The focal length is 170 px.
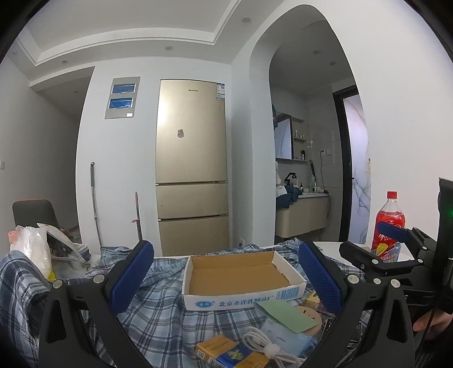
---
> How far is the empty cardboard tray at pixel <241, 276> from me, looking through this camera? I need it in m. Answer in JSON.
{"result_m": 0.40}
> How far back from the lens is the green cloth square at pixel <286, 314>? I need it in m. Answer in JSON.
{"result_m": 0.20}
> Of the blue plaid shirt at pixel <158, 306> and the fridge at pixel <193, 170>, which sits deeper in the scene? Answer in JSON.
{"result": "fridge"}
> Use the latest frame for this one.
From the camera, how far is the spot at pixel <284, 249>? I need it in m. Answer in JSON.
{"result_m": 0.50}
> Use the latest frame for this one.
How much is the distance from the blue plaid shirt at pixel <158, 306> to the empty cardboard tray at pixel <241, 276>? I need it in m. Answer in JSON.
{"result_m": 0.21}
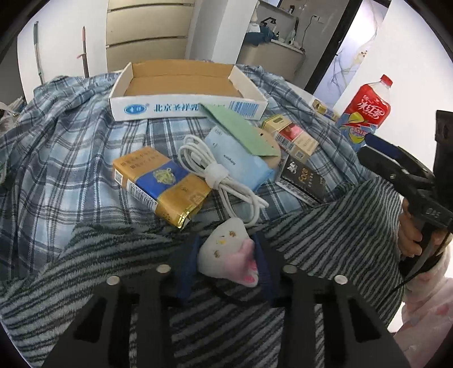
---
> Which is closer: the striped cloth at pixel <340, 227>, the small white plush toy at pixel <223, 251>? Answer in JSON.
{"result": "small white plush toy"}
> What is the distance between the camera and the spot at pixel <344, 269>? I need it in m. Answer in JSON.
{"result_m": 0.14}
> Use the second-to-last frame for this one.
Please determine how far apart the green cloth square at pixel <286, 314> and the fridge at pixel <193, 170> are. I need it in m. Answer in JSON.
{"result_m": 1.11}
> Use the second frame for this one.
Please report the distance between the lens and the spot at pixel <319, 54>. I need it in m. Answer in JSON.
{"result_m": 1.29}
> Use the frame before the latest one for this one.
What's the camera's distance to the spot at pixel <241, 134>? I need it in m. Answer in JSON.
{"result_m": 1.63}
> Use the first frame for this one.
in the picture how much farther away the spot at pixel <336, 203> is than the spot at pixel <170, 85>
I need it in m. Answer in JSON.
{"result_m": 0.78}
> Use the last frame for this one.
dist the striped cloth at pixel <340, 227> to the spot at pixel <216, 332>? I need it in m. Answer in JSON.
{"result_m": 0.16}
